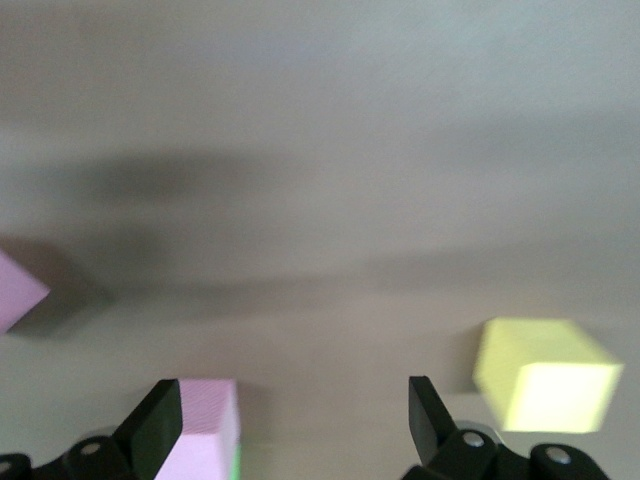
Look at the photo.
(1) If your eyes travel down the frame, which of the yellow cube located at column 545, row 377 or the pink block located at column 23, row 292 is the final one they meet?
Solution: the yellow cube
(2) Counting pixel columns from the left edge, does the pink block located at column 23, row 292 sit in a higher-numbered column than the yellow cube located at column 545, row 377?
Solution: no
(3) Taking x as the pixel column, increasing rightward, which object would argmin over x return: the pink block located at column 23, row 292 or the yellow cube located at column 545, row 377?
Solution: the pink block
